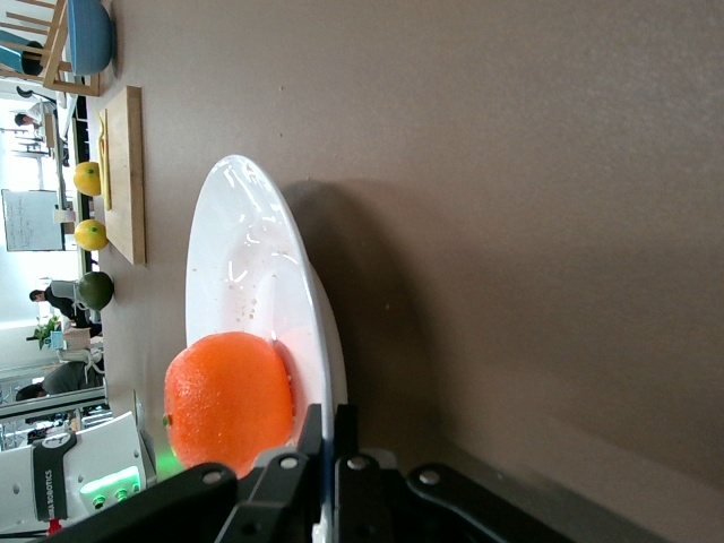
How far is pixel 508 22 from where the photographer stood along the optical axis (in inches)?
4.91

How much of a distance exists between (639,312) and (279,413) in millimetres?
154

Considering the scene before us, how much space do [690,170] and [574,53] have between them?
0.137ft

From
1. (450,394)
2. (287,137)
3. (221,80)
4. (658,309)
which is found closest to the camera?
(658,309)

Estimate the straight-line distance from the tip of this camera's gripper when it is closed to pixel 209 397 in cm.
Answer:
6.2

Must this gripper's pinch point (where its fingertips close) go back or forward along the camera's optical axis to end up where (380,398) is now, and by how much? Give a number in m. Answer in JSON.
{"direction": "forward", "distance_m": 0.020}

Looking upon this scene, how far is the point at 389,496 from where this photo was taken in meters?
0.110

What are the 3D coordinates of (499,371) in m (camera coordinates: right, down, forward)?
(0.042, 0.030, 0.135)

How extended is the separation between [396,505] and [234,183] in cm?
16.9

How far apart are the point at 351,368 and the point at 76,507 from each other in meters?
0.699

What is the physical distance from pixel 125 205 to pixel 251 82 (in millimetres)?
457

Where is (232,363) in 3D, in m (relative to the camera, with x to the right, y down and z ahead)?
(-0.061, 0.041, 0.200)

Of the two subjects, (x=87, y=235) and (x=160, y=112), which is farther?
(x=87, y=235)

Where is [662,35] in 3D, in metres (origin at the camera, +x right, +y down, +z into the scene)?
(0.065, -0.052, 0.095)

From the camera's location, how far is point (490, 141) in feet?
0.435

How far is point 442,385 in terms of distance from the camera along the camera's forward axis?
0.507ft

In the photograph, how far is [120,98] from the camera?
0.607 metres

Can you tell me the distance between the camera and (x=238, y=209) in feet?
0.759

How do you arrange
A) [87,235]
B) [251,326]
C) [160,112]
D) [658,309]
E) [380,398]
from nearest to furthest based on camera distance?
1. [658,309]
2. [380,398]
3. [251,326]
4. [160,112]
5. [87,235]

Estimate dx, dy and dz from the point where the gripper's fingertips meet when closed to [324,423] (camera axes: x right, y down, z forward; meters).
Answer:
(-0.002, -0.014, -0.030)

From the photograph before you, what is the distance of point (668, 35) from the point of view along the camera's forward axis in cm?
9.4

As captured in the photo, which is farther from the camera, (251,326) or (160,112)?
(160,112)

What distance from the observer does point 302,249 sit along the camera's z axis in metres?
0.152

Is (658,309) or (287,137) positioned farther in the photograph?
(287,137)

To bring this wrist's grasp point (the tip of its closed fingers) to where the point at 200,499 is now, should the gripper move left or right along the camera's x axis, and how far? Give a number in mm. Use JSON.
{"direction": "left", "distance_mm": 28}

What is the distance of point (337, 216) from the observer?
20.3 centimetres
